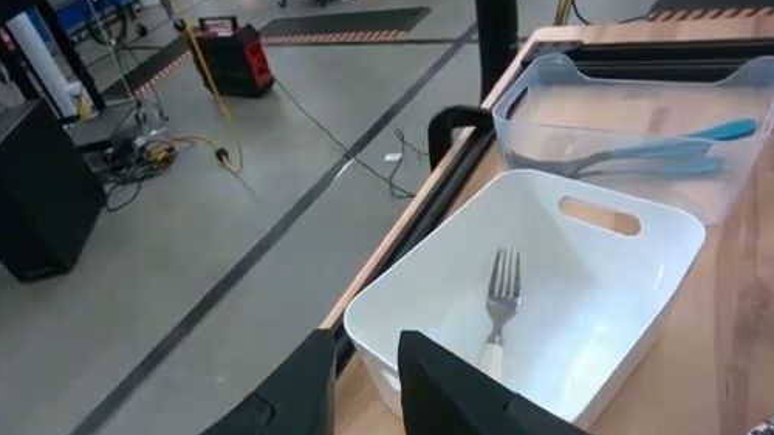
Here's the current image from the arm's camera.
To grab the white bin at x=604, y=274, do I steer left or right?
right

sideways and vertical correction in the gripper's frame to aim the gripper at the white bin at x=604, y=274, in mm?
right: 194, then down: 76

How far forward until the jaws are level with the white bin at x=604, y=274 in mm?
241

